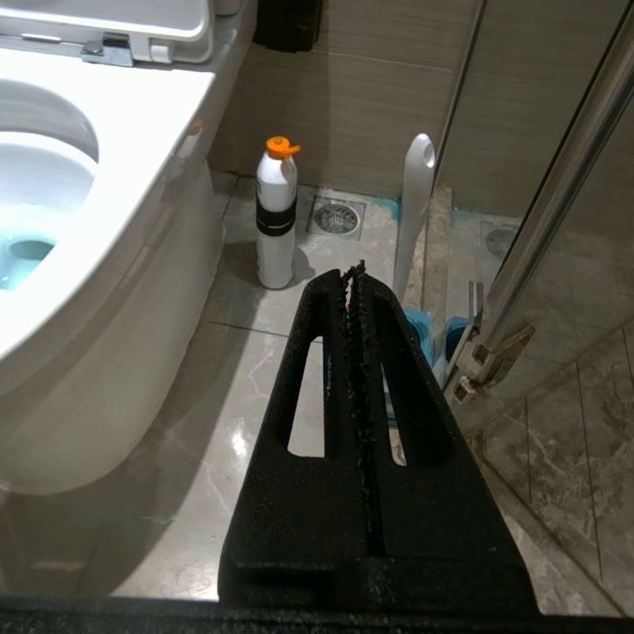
> Would a person carrying the toilet bowl at (138, 115) over to the toilet brush at (414, 188) have to move it toward the right or the left side of the photo?
right
> Considering the location of the toilet bowl at (138, 115), what displacement along the camera's left/right, up/down and forward/back would the white bottle at (276, 221) need to reach it? In cm, please. Positive means right and up and forward.
-13.1, 5.8, -26.3
> What depth direction, closer to the camera or farther from it, takes the toilet brush at (414, 188) to the white bottle at (276, 221)?
farther
> Fingers open to 9 centimeters. Is the white bottle at (276, 221) too wide for them?
no
